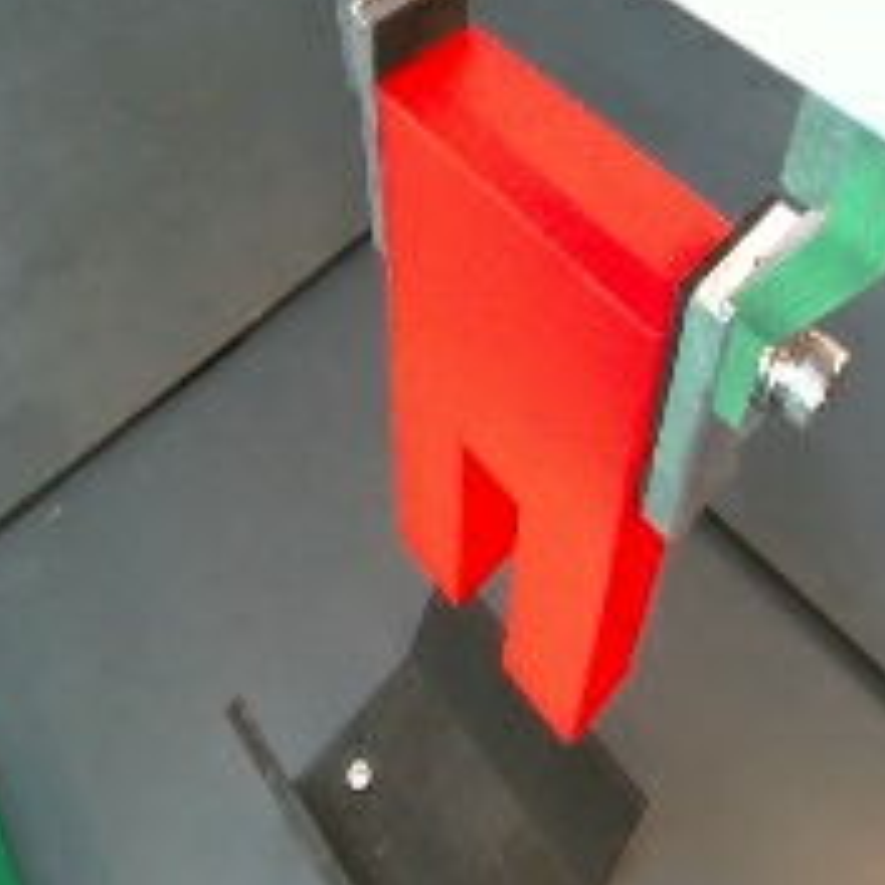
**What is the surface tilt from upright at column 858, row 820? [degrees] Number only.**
90

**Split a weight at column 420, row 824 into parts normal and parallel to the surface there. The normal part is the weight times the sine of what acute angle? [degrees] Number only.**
89

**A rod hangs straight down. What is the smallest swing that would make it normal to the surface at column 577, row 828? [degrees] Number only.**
52

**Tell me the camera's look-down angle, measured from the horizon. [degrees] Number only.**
49

